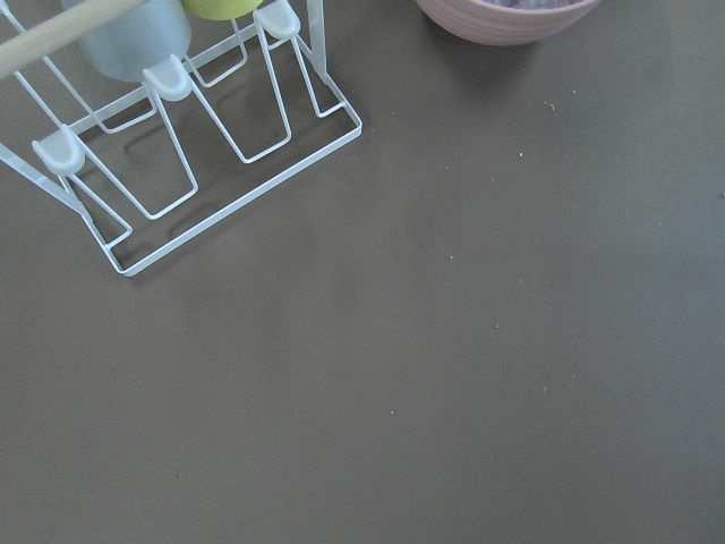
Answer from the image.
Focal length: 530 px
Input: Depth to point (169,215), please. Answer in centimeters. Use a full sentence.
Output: The camera is separated from point (169,215) by 42.7 centimetres.
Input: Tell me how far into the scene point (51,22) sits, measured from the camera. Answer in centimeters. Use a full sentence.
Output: Looking through the camera, point (51,22) is about 25.0 centimetres away.
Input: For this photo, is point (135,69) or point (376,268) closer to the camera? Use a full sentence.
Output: Of point (135,69) and point (376,268), nearest the camera position is point (135,69).
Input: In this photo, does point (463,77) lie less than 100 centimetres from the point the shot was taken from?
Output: Yes
